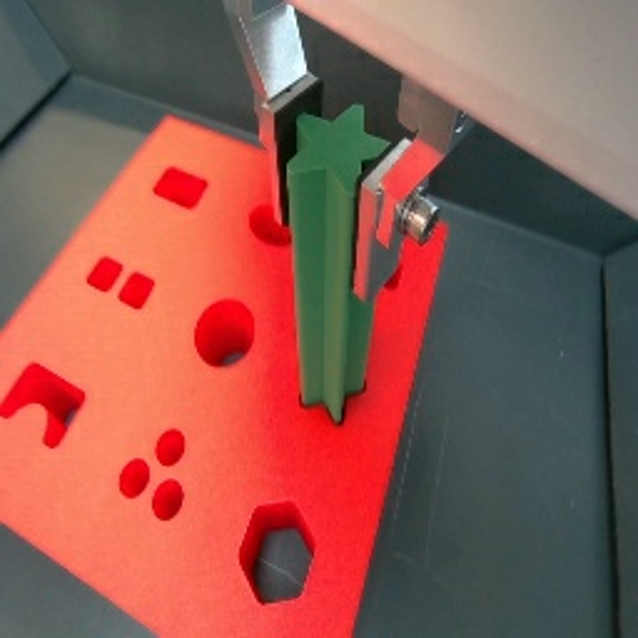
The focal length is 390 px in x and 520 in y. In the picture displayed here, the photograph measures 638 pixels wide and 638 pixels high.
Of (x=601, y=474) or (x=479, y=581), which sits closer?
(x=479, y=581)

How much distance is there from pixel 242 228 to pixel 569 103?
221 millimetres

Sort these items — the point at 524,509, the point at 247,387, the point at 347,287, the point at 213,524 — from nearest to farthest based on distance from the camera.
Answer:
the point at 347,287 < the point at 213,524 < the point at 247,387 < the point at 524,509

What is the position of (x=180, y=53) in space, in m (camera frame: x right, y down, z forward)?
(-0.119, -0.180, 0.349)

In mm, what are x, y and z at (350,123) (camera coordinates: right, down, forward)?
(13, -51, 134)

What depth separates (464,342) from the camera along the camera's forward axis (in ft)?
0.94

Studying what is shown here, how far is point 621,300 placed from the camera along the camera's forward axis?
0.28m

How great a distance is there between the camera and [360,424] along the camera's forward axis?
209 mm

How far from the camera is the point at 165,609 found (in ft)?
0.56

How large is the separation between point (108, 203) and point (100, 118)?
0.521 ft

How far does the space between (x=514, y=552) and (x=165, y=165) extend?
0.30 m

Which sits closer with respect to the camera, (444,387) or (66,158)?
(444,387)

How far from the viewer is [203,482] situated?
0.19m

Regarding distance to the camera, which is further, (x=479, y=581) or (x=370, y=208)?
(x=479, y=581)

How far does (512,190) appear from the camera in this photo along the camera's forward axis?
0.32 m

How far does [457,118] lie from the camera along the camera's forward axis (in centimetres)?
9.0

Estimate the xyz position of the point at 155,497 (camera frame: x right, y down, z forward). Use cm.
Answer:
(-7.8, 6.7, 19.2)

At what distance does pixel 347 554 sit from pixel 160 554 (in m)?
0.09

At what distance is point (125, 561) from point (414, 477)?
16.7cm

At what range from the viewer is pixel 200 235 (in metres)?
0.26

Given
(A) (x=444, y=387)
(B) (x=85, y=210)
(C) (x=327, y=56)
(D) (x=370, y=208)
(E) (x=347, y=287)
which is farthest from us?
(B) (x=85, y=210)

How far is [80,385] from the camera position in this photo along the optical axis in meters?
0.21

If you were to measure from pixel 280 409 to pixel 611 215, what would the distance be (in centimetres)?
27.9
